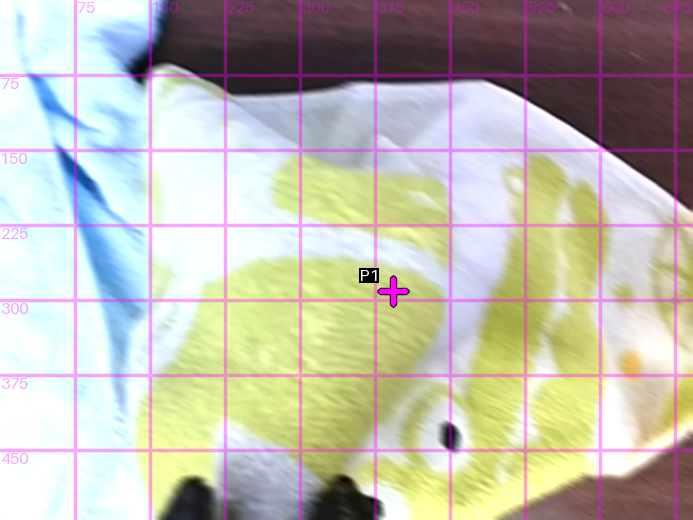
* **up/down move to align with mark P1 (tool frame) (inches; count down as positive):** -1
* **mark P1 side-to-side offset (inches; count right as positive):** +1
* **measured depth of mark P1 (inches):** 4
